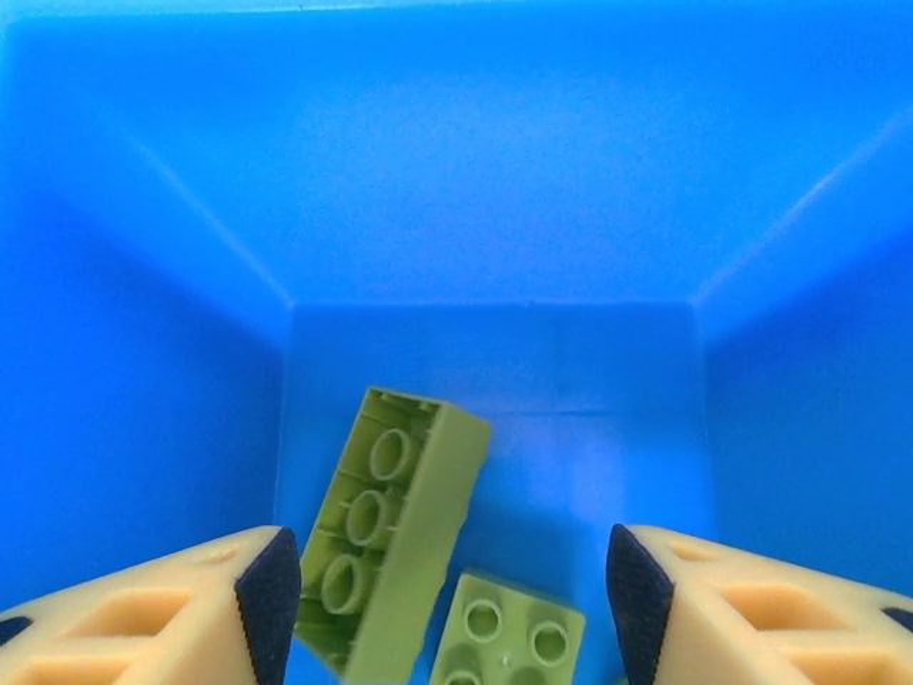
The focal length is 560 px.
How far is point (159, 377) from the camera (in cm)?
12.1
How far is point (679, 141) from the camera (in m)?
0.10
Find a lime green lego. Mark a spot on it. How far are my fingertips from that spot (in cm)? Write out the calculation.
Where the fingertips would meet: at (453, 556), depth ≈ 9.3 cm
Lime green lego: at (381, 541), depth ≈ 13.0 cm
Forward = object depth - fingertip depth = 13.0 - 9.3 = 3.7 cm
Right of the fingertips ≈ -1.6 cm
Down from the fingertips ≈ 1.1 cm
Distance = √(forward² + right² + down²) = √(3.7² + (-1.6)² + 1.1²) = 4.2 cm
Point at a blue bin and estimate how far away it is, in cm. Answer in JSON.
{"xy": [614, 227], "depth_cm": 13.3}
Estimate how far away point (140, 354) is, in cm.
11.5
